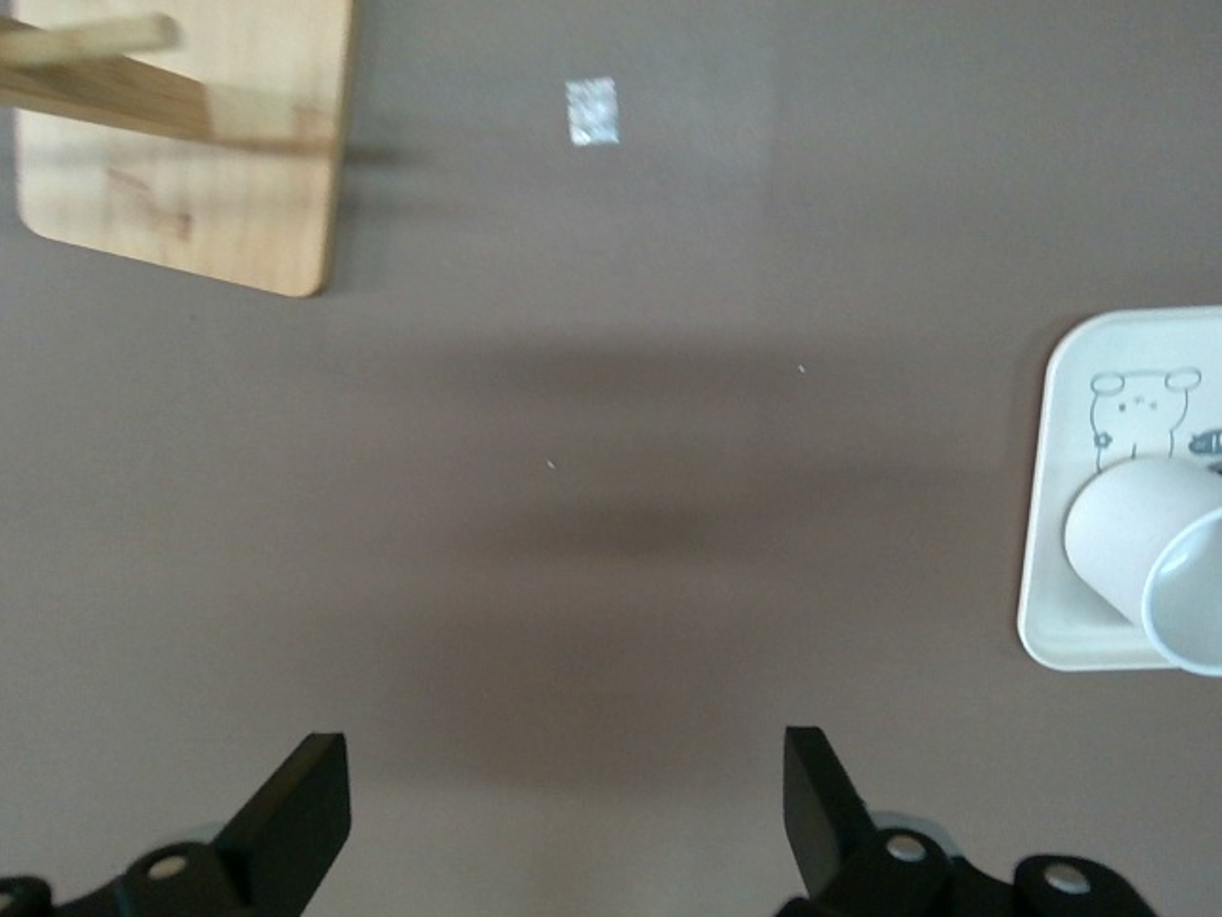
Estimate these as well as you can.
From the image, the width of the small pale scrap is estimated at 2.4 centimeters.
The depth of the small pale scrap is 37.1 centimeters.
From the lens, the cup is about 36.4 centimeters away.
